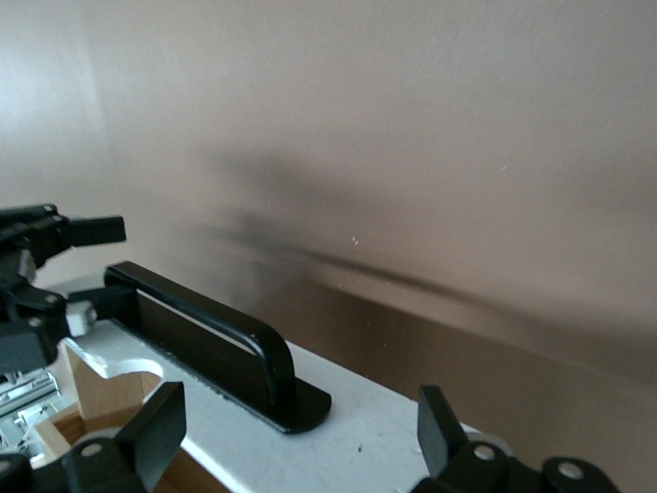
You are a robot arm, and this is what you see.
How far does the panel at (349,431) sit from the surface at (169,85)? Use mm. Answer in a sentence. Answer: I'd say 380 mm.
